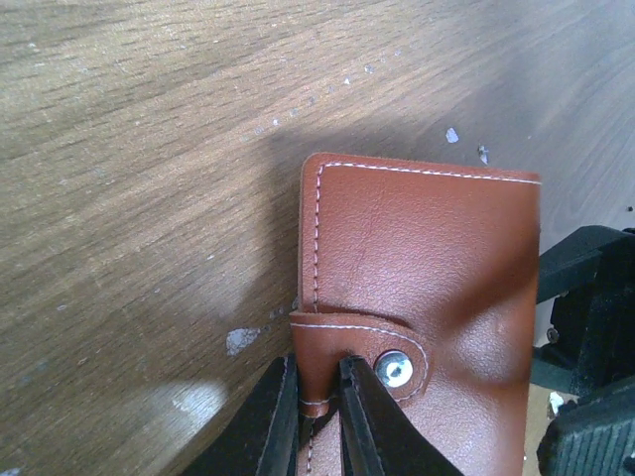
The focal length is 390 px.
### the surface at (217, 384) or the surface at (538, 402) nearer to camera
It looks like the surface at (217, 384) is nearer.

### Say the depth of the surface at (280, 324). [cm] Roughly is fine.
I'd estimate 10 cm.

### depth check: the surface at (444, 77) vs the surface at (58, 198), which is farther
The surface at (444, 77) is further away.

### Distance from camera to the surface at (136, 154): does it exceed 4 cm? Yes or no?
Yes.

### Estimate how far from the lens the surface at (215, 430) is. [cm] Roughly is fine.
9 cm or so.

